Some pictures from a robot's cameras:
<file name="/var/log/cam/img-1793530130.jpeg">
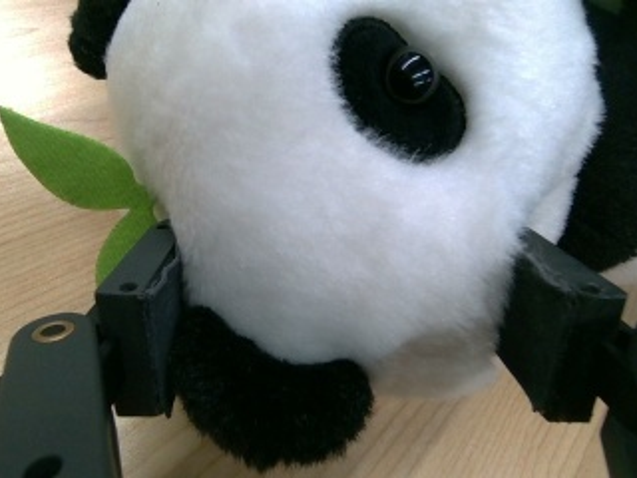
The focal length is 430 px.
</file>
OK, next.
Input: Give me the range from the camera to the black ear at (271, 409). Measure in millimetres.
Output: The black ear at (271, 409) appears at a camera distance of 86 mm.
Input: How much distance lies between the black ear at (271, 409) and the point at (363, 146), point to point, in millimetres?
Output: Between the black ear at (271, 409) and the point at (363, 146), the distance is 55 mm.
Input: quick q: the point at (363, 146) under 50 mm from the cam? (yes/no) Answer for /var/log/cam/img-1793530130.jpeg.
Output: No.
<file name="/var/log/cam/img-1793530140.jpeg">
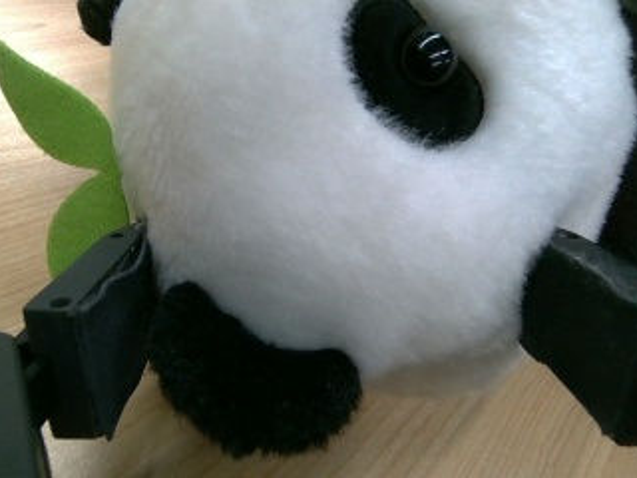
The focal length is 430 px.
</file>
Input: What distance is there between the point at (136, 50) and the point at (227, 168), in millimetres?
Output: The actual distance between the point at (136, 50) and the point at (227, 168) is close to 33 mm.
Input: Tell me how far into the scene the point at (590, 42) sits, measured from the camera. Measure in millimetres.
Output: The point at (590, 42) has a depth from the camera of 83 mm.
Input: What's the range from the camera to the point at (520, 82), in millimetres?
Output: The camera's distance to the point at (520, 82) comes out to 81 mm.
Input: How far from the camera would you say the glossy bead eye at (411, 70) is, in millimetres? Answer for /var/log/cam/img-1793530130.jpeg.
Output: The estimated depth of the glossy bead eye at (411, 70) from the camera is 88 mm.
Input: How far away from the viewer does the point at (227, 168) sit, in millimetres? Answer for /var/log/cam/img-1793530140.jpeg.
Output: The z-distance from the camera to the point at (227, 168) is 77 mm.
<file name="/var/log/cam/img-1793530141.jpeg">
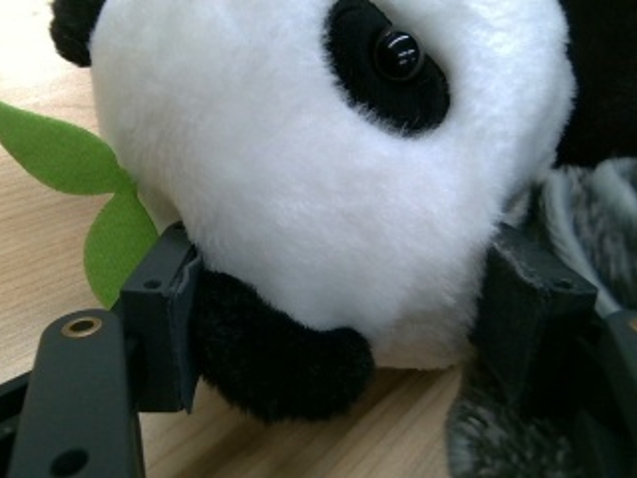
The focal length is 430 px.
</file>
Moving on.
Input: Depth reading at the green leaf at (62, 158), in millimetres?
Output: The green leaf at (62, 158) appears at a camera distance of 94 mm.
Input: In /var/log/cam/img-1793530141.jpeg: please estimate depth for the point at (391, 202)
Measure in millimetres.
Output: Along the camera's viewing axis, the point at (391, 202) is 89 mm out.
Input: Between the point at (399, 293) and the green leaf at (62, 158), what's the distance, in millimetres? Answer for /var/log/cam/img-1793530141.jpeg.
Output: Measured in 3D, the distance from the point at (399, 293) to the green leaf at (62, 158) is 81 mm.
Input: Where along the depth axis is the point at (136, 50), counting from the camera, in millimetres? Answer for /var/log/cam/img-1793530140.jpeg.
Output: The point at (136, 50) is at a depth of 84 mm.
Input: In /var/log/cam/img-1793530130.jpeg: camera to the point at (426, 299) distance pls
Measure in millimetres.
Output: Along the camera's viewing axis, the point at (426, 299) is 86 mm out.
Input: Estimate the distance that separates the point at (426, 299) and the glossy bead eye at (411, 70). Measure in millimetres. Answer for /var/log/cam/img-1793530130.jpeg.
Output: The vector from the point at (426, 299) to the glossy bead eye at (411, 70) has a length of 46 mm.
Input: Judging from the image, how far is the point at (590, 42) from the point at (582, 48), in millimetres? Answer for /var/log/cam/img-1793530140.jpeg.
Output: The direct distance between the point at (590, 42) and the point at (582, 48) works out to 2 mm.
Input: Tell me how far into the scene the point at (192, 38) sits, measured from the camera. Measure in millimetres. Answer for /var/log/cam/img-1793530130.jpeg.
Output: Measured from the camera, the point at (192, 38) is 87 mm away.
